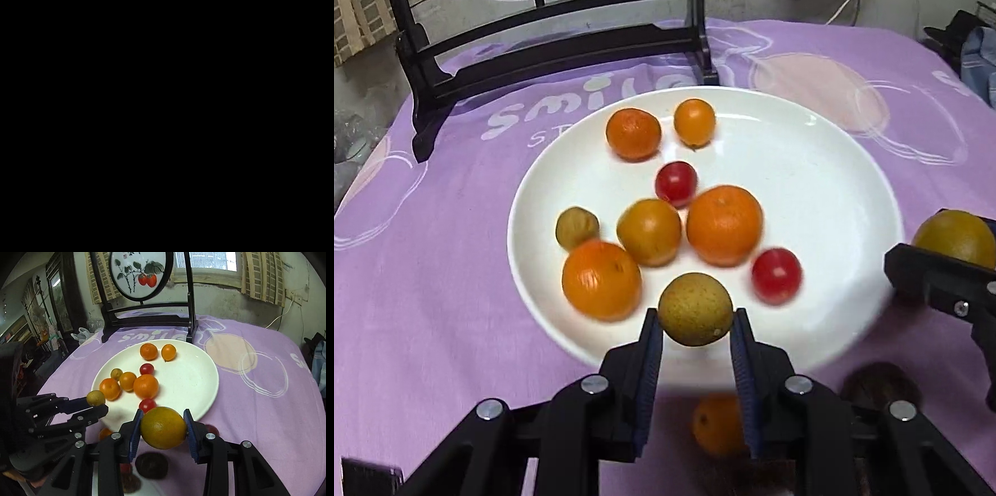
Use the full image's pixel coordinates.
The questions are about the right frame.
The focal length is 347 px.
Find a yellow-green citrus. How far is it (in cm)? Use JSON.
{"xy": [956, 238], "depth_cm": 10.0}
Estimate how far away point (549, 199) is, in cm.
23.1
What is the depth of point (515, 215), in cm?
20.2
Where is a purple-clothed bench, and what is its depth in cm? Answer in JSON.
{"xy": [418, 303], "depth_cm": 18.9}
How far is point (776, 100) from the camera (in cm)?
27.9
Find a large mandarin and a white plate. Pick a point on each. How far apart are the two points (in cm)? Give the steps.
Large mandarin: at (724, 225), depth: about 18.6 cm
White plate: at (841, 181), depth: about 24.6 cm
Gap in the image plane: about 10.2 cm
Depth gap = 24.6 - 18.6 = 6.0 cm
Distance = sqrt(gap in the image plane^2 + depth gap^2) = sqrt(10.2^2 + 6.0^2) = 11.8 cm
